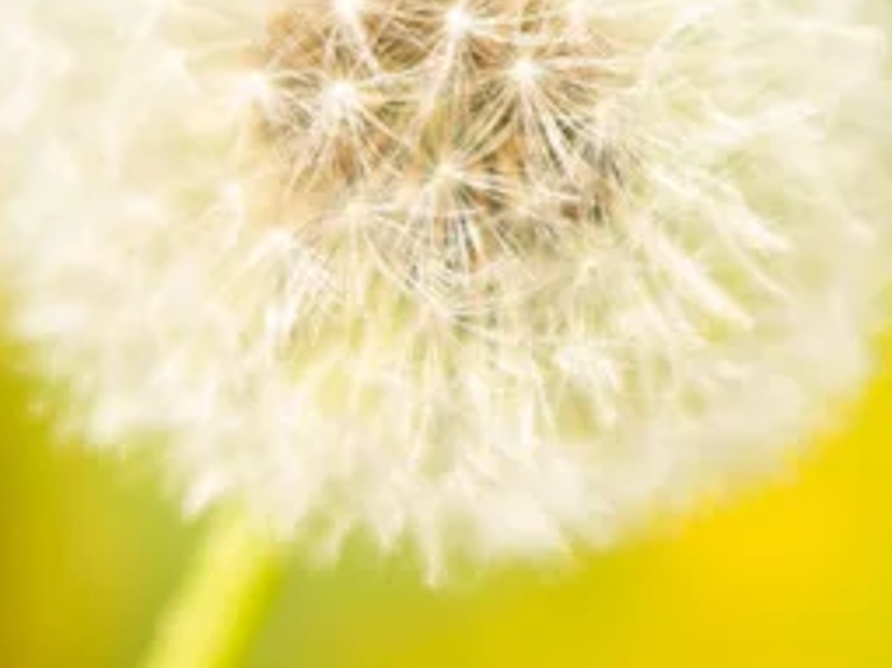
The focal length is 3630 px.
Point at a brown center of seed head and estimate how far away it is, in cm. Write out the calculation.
Position in the image: (442, 106)
Opposite edges: (271, 26), (620, 183)
Apparent span = √((620 − 271)² + (183 − 26)²) = 383 px
True span ≈ 1.7 cm
Distance = focal length × true span ÷ apparent span = 3630 × 1.7 ÷ 383 = 16.1 cm
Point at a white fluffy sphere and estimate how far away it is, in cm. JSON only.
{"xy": [439, 110], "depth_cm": 15.7}
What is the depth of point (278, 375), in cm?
15.5
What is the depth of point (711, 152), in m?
0.156
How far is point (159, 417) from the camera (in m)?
0.157
